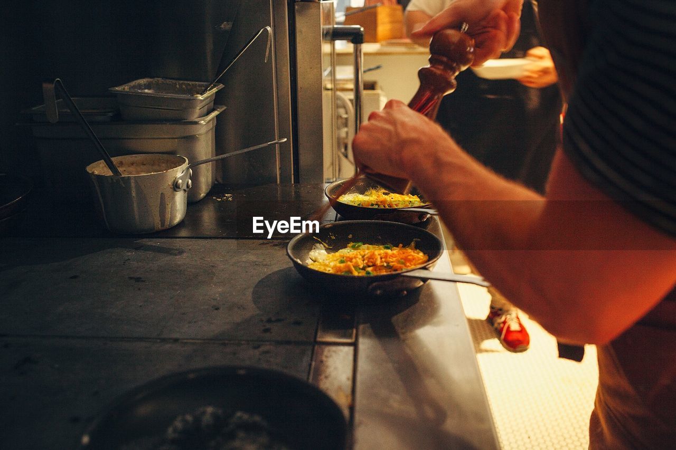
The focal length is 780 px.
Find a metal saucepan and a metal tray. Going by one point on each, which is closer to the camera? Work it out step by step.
Metal saucepan: at (372, 236), depth: about 136.6 cm
Metal tray: at (122, 141), depth: about 165.8 cm
Compare the depths: 136.6 < 165.8
Closer: metal saucepan
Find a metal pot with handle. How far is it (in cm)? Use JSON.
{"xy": [147, 189], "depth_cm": 143.7}
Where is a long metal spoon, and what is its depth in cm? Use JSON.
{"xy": [77, 116], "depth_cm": 142.5}
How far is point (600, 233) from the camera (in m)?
0.88
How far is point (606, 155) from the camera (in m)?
0.87
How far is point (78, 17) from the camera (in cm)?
182.0
